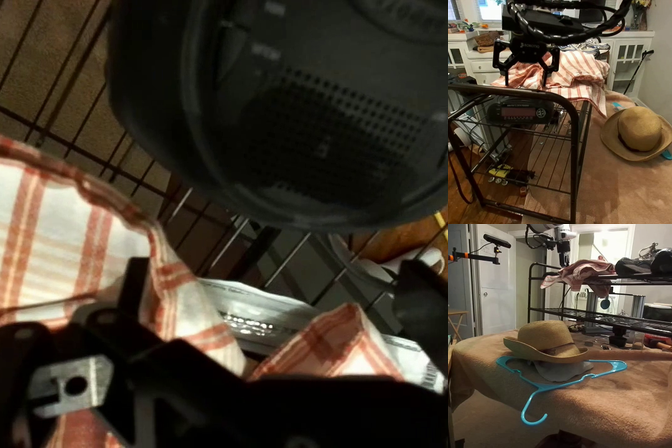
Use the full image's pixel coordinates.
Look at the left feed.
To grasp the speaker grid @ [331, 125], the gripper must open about 3.4 centimeters.
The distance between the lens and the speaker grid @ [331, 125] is 12.8 centimeters.
